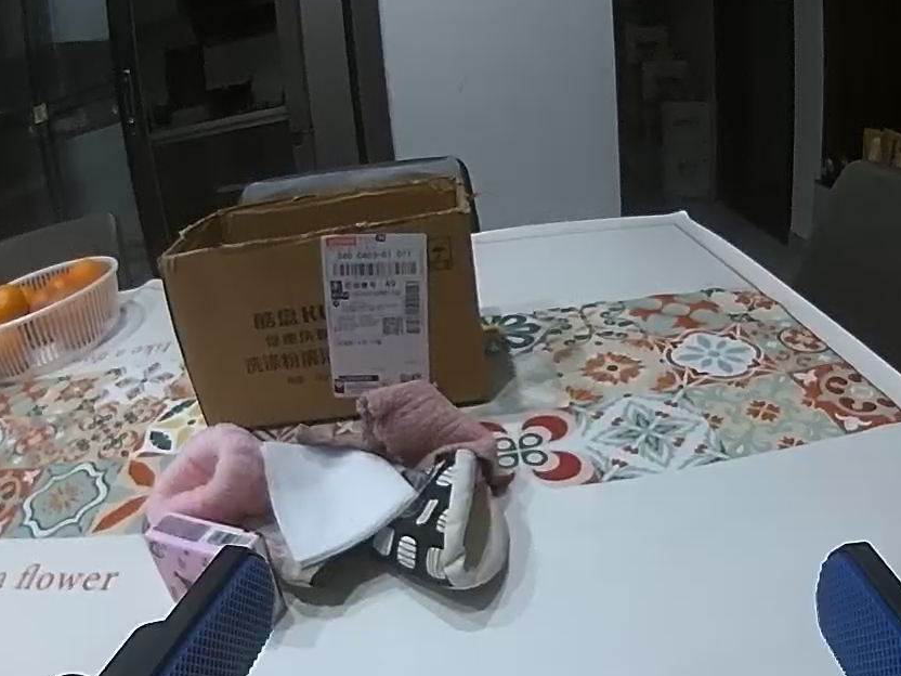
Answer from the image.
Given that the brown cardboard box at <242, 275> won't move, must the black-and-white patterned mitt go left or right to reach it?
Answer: left
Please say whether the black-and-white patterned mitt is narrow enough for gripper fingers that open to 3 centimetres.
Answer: Nope
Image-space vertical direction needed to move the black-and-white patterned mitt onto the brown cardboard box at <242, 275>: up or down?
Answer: up
